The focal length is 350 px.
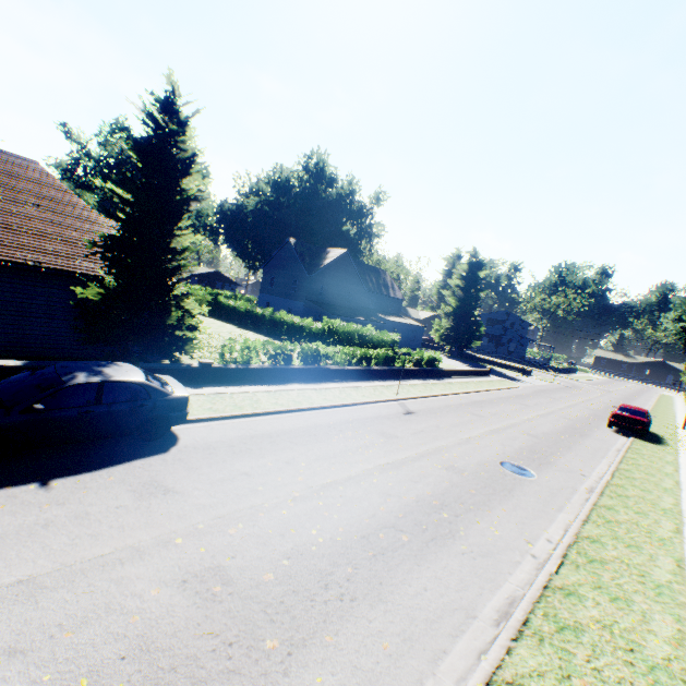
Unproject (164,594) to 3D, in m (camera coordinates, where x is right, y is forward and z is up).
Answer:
(-2.42, 4.75, -3.42)

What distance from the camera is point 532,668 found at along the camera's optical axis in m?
4.68

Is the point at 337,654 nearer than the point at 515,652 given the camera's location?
Yes

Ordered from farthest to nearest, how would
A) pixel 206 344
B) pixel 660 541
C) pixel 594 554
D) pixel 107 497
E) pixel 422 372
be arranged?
pixel 422 372 > pixel 206 344 > pixel 660 541 > pixel 594 554 > pixel 107 497

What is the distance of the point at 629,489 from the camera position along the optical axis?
12.0 metres

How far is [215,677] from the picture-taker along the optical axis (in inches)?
154

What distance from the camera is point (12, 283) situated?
1248cm

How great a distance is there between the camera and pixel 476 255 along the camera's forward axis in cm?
5068

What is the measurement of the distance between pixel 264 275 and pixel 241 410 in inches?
1556

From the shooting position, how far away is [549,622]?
5518mm

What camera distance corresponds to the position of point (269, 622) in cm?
468

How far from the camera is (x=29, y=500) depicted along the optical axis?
5.97 meters

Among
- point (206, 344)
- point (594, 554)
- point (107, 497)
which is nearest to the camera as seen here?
point (107, 497)

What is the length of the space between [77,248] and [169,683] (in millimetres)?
15702

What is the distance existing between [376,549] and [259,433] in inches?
208

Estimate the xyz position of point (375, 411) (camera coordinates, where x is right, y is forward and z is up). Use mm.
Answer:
(1449, 15408, -3026)

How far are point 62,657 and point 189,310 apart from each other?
11.4 metres

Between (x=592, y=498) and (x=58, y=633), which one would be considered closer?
(x=58, y=633)

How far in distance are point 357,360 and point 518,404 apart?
11.9 m

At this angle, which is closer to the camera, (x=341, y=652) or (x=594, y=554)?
(x=341, y=652)

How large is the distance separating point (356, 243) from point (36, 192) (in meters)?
44.8

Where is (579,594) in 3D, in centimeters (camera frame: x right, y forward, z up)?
(424, 628, -451)

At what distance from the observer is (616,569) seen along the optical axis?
7.26 m
